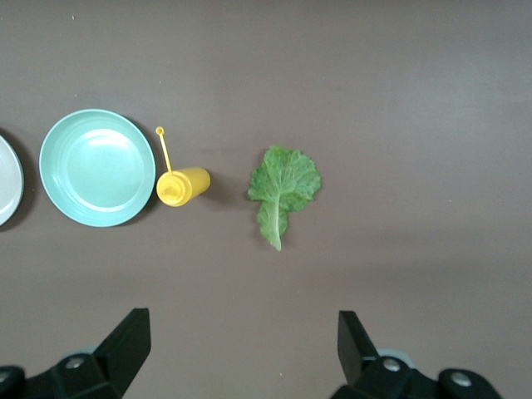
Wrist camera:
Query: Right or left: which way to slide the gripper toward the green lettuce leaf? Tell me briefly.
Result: Right, no doubt.
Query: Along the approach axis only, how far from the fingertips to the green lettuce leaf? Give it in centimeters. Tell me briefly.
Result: About 39.1 cm.
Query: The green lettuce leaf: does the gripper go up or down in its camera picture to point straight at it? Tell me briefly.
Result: Up, in its own frame.
